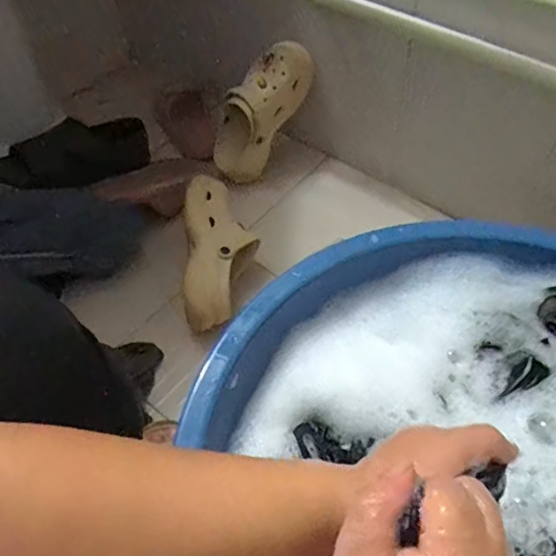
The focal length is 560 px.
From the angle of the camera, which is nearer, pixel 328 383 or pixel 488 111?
pixel 328 383

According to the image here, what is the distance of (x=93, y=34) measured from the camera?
663 millimetres

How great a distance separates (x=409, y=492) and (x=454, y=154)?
99.0 centimetres

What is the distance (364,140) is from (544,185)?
371mm

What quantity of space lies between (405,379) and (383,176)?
2.450ft

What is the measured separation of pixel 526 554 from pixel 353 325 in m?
0.21

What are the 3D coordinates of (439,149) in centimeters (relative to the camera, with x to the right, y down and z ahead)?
(32.4, -25.8, 112.0)

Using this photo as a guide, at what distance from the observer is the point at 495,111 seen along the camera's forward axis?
1.07m

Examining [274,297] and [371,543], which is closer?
[371,543]

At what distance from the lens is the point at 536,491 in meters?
0.42

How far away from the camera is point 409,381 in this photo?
47.2 centimetres

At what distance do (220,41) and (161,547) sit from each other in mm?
883

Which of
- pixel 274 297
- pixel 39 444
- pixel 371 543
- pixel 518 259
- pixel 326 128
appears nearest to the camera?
pixel 371 543

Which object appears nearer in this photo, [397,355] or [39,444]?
[39,444]

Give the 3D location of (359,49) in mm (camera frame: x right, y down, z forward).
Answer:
(145, -405, 990)

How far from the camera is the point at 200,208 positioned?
895 mm

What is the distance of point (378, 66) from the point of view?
101.9 cm

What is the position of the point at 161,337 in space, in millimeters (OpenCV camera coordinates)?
(-187, 95, 889)

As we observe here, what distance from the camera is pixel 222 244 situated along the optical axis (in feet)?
2.88

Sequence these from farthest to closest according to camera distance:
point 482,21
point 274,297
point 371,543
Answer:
point 482,21
point 274,297
point 371,543

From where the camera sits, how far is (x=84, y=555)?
0.792ft

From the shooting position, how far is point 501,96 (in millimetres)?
1058

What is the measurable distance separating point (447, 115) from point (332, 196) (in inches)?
10.71
